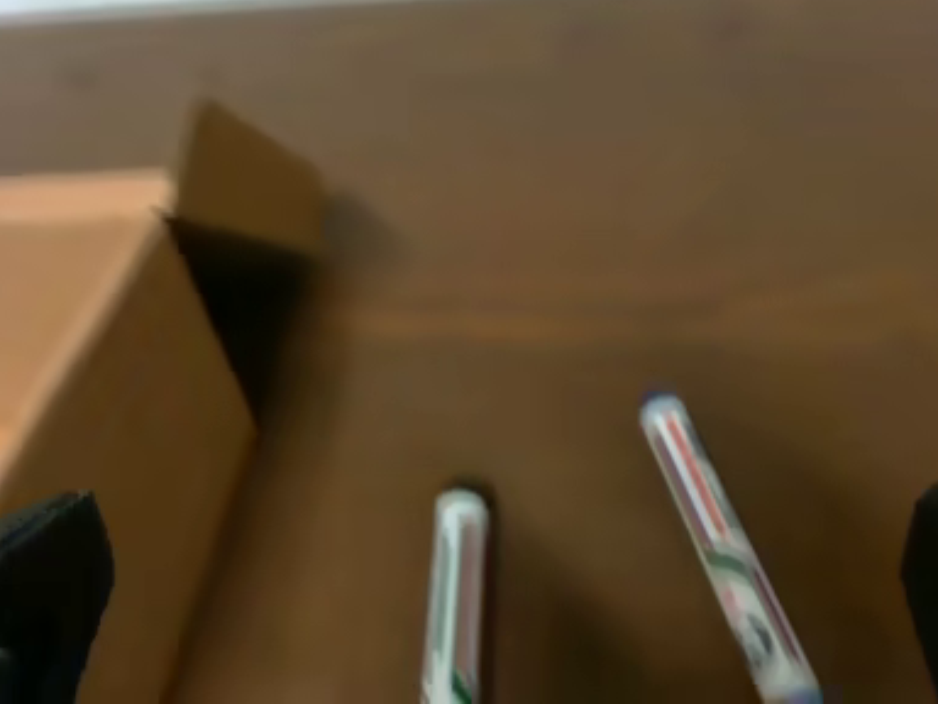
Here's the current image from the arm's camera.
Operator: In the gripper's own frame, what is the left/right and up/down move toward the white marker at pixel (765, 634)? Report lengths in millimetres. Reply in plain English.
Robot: Jog 73 millimeters right and 102 millimeters down.
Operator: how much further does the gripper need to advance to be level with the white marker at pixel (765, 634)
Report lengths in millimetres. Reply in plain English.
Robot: 75 millimeters or so.
